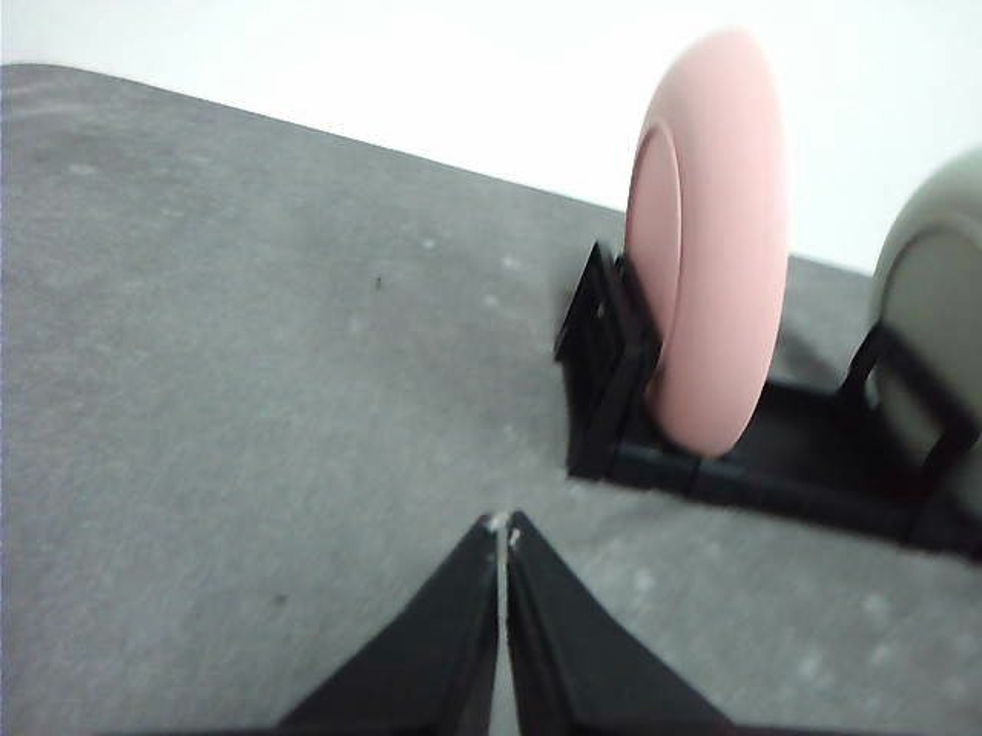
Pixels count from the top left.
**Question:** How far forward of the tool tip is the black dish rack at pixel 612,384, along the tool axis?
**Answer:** About 19.4 centimeters

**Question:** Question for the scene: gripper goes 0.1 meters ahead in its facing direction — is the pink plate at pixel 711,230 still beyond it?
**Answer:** Yes

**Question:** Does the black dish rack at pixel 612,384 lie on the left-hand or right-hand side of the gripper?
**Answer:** Right

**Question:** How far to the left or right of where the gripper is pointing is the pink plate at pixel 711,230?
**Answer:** Right by 7.9 centimeters

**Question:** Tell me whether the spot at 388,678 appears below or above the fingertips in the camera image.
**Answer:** Below

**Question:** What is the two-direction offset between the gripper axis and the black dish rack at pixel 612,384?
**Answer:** Right by 5.0 centimeters / down by 4.8 centimeters

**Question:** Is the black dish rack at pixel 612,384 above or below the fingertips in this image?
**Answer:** Above

